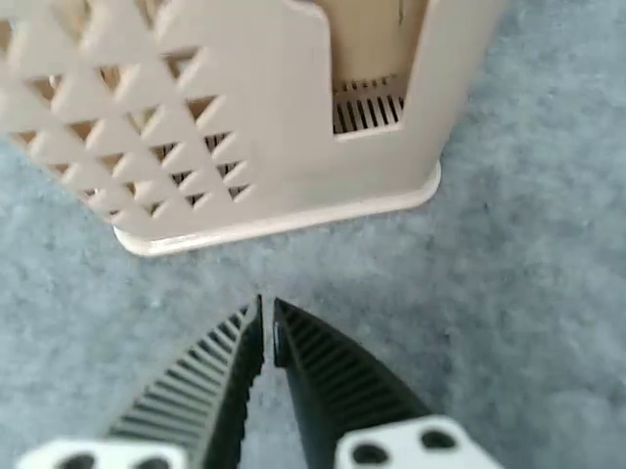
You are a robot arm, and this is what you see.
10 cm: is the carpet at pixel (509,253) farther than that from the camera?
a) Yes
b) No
a) Yes
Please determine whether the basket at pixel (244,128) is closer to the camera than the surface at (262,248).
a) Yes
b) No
a) Yes
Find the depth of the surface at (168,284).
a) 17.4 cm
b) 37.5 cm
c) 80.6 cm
a) 17.4 cm
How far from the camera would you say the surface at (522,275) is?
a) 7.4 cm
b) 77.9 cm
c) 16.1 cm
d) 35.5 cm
c) 16.1 cm
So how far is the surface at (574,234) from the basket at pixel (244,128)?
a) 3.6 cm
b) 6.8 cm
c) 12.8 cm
c) 12.8 cm
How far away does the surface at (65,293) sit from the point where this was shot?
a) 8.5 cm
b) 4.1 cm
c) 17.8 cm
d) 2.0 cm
c) 17.8 cm
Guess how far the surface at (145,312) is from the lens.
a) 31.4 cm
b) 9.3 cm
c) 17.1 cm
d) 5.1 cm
c) 17.1 cm
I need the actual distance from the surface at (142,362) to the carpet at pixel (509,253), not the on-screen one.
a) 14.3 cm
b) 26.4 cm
a) 14.3 cm
